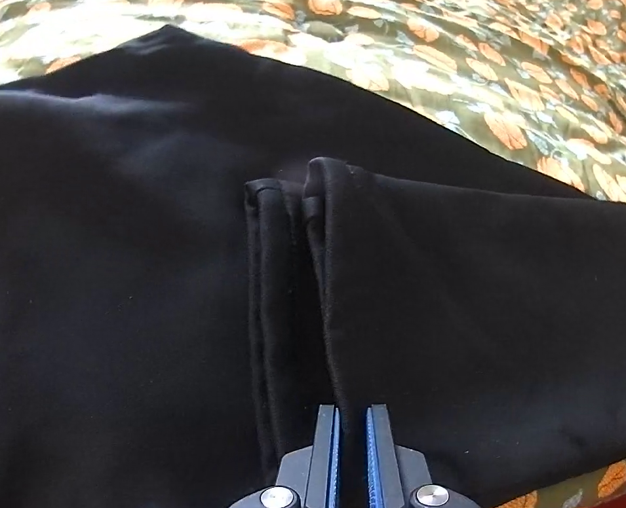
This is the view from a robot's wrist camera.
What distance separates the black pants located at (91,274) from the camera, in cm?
approx. 13.1 centimeters

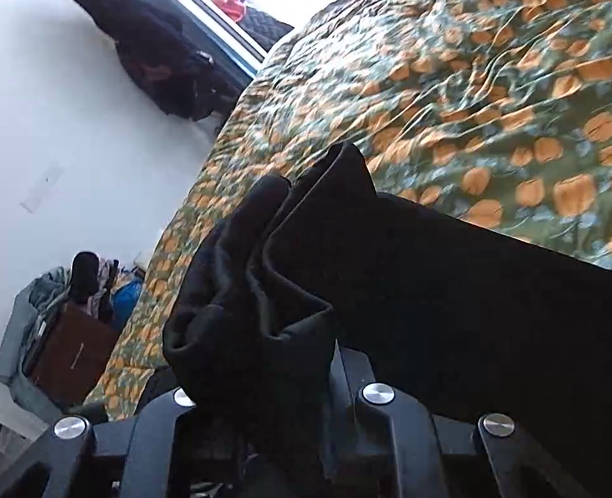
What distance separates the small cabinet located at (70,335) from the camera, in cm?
approx. 147.0 centimeters

